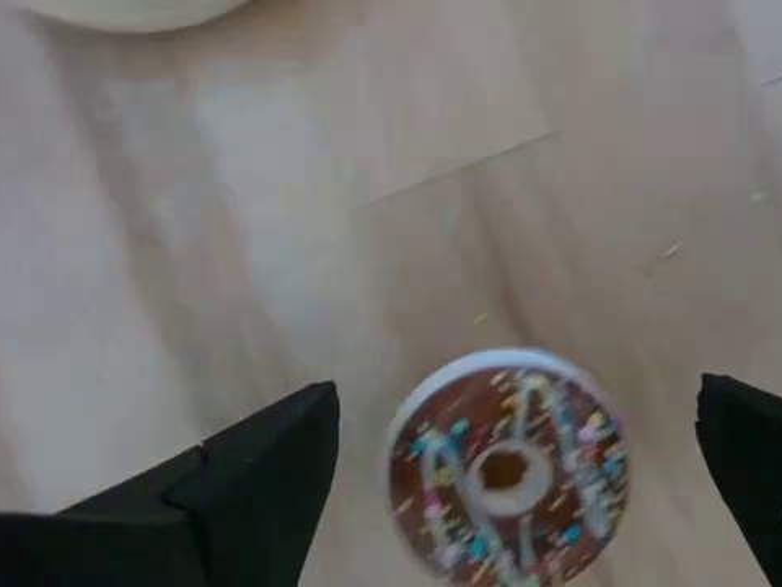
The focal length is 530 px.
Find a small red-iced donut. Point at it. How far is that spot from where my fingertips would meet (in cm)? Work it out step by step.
Where the fingertips would meet: pixel (514, 390), depth ~ 11.0 cm
Small red-iced donut: pixel (505, 462), depth ~ 10.2 cm
Ahead = object depth - fingertip depth = 10.2 - 11.0 = -0.8 cm
Right of the fingertips ~ -0.2 cm
Down from the fingertips ~ 1.3 cm
Total distance = sqrt(ahead**2 + right**2 + down**2) = sqrt((-0.8)**2 + (-0.2)**2 + 1.3**2) = 1.5 cm
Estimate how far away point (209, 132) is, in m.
0.11
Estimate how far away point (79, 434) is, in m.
0.11
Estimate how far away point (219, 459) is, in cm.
7.0
